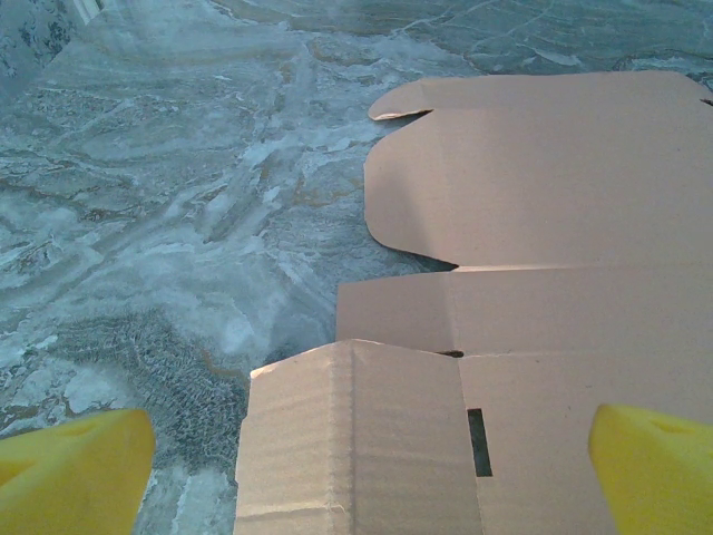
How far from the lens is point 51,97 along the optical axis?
0.266 m

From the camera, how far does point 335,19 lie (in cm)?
31.8

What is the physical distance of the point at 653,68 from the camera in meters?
0.272

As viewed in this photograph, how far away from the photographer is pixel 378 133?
23.8 centimetres

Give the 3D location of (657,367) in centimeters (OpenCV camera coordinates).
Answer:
(10.7, 3.6, 15.6)

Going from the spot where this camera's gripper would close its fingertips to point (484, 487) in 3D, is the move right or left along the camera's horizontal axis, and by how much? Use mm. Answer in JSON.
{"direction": "right", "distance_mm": 35}

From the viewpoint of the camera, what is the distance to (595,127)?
23.8 centimetres

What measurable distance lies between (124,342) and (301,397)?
81 millimetres

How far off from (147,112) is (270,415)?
0.206 m

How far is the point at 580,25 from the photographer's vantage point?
307mm

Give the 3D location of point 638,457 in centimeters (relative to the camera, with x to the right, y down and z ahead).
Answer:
(5.0, 3.4, 7.7)

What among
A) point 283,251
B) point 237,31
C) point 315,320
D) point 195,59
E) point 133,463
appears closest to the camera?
point 133,463

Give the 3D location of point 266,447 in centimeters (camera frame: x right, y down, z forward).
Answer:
(-2.9, 5.4, 13.1)

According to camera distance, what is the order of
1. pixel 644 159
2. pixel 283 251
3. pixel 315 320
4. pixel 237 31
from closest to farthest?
pixel 315 320 → pixel 283 251 → pixel 644 159 → pixel 237 31

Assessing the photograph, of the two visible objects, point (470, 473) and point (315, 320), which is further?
point (315, 320)

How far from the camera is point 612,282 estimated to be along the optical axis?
0.584 ft

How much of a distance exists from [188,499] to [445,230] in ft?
0.463

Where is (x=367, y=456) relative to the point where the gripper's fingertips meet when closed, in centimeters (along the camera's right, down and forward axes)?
(0.0, 1.5, 2.3)

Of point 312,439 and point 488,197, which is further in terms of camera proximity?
point 488,197

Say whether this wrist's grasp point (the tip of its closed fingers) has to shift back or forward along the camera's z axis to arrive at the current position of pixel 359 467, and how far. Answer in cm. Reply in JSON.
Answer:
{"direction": "forward", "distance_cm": 2.1}

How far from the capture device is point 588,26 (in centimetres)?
30.6

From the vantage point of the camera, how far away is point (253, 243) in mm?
194

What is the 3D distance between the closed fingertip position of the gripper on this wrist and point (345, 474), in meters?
0.027

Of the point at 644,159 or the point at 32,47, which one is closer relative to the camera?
the point at 644,159

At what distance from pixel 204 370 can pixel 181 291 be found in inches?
1.52

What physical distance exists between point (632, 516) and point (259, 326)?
0.129 metres

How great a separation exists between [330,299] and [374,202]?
0.057 meters
